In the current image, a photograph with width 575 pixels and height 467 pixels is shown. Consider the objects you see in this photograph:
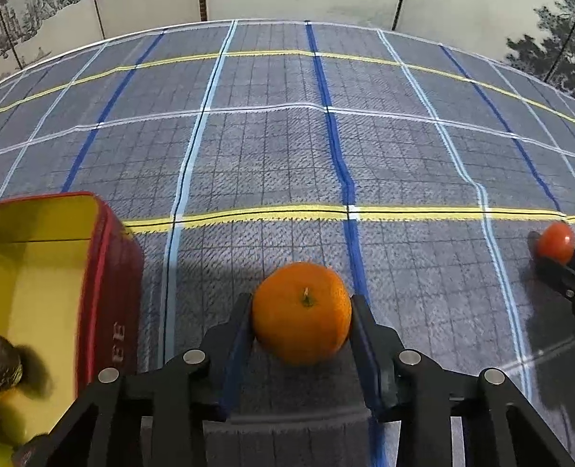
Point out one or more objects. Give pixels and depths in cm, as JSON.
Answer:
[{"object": "blue-grey plaid tablecloth", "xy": [299, 132], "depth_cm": 20.5}, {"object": "orange mandarin", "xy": [301, 312], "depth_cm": 9.3}]

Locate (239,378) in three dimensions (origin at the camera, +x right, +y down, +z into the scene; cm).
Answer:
(-1.5, 4.4, 7.9)

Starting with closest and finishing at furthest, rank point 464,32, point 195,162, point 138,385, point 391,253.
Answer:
point 138,385, point 391,253, point 195,162, point 464,32

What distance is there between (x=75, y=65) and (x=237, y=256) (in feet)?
1.314

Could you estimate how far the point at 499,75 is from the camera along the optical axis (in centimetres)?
31.8

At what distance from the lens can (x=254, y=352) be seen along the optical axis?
131 mm

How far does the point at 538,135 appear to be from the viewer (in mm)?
242

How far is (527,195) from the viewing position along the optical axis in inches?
7.44

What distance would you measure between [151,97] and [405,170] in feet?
0.754

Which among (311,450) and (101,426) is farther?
(311,450)

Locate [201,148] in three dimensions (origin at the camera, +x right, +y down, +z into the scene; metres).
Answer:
(-0.062, -0.060, 0.196)

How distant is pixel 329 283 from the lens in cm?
10.1

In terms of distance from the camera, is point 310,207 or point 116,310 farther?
point 310,207

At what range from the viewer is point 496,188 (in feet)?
0.622

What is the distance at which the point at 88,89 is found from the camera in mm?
245

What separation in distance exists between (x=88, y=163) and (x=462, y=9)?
0.837m

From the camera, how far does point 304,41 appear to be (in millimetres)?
295

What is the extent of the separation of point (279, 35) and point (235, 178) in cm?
24.4
